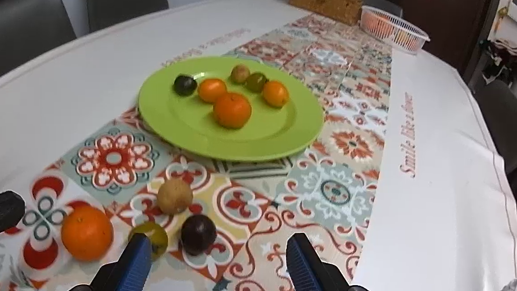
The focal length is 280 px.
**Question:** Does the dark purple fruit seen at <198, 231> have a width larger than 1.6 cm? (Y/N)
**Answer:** Y.

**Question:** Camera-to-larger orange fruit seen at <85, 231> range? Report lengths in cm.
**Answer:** 17

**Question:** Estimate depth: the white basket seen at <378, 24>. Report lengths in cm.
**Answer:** 72

